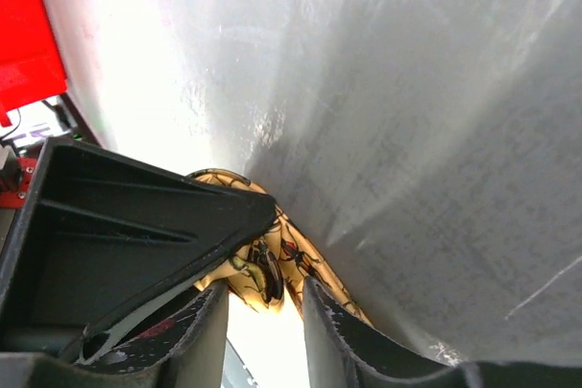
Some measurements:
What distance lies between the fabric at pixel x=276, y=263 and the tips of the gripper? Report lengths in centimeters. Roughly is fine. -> 1 cm
